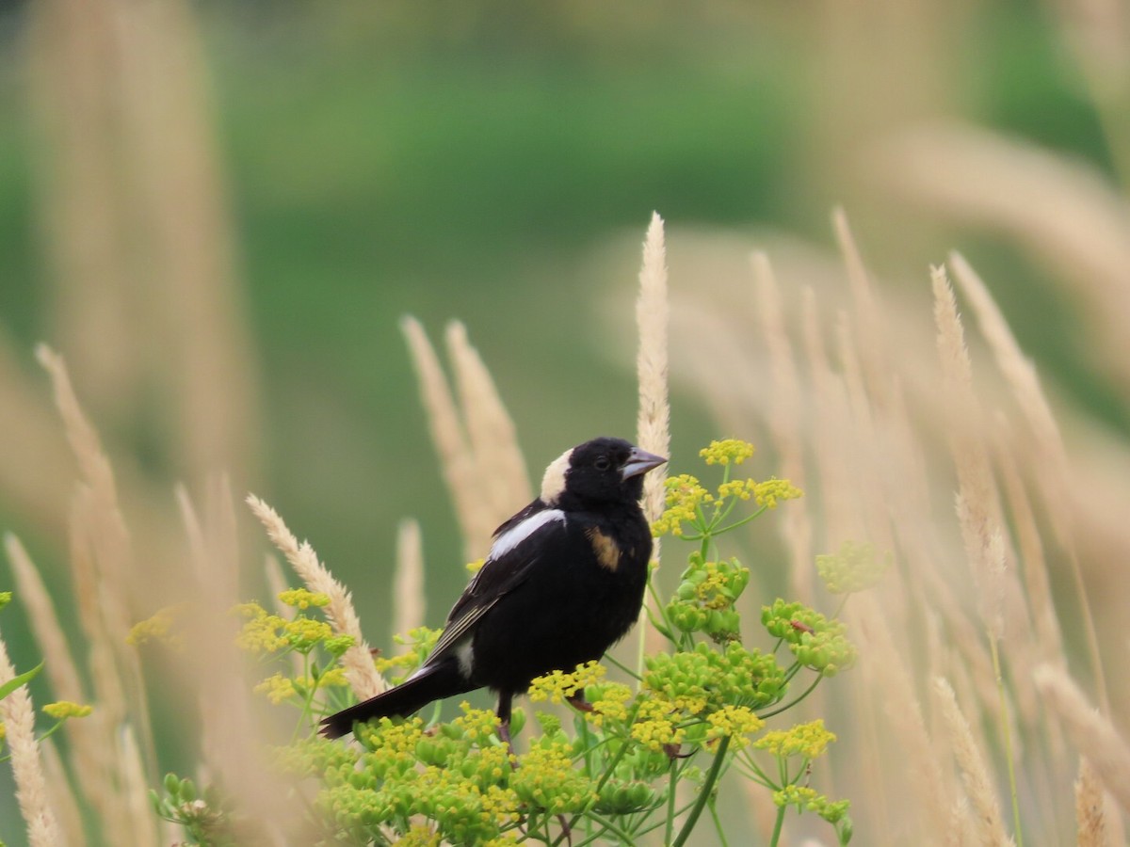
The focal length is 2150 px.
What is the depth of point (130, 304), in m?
0.432
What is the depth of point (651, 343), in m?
0.695
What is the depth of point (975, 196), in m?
0.771
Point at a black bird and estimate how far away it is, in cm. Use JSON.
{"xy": [541, 587], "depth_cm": 74.7}
